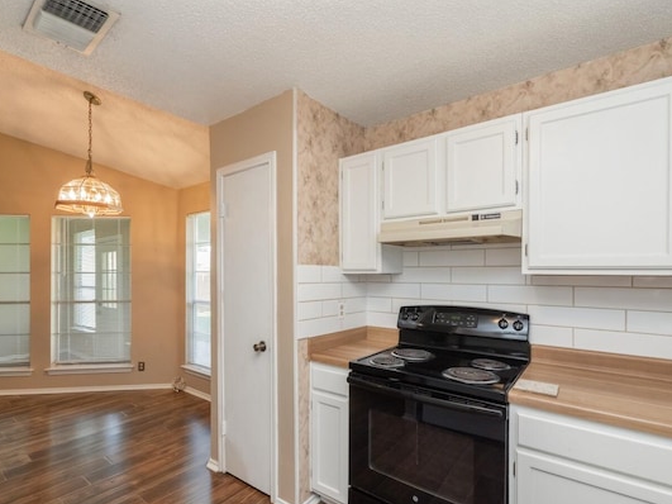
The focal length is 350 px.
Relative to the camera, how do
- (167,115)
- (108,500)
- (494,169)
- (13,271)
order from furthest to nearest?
1. (13,271)
2. (167,115)
3. (108,500)
4. (494,169)

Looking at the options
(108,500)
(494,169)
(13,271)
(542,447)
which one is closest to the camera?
(542,447)

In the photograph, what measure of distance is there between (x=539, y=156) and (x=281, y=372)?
67.8 inches

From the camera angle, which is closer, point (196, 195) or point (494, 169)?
point (494, 169)

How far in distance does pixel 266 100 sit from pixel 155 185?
2.85m

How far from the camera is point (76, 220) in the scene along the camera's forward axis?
430 centimetres

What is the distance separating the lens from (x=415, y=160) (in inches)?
77.3

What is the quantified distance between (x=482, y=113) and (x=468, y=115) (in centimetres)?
8

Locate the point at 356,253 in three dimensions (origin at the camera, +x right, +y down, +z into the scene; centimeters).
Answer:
(13, 2, 220)

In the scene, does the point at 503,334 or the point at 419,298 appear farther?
the point at 419,298

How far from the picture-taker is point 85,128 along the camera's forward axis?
346 cm

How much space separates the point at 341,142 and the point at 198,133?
1.44 metres

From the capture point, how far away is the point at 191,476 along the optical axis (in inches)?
90.4

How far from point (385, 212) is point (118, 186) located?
3.68m

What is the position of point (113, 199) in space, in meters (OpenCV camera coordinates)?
(-1.75, -0.40, 2.78)

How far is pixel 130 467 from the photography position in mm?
2397

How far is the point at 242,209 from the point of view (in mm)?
2278

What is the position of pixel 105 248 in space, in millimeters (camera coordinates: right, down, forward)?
(-2823, -27, 4300)

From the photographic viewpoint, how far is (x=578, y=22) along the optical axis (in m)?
1.53

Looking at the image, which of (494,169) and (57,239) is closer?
(494,169)

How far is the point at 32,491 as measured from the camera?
83.3 inches

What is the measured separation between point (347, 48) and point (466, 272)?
4.47 ft

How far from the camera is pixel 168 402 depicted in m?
3.70
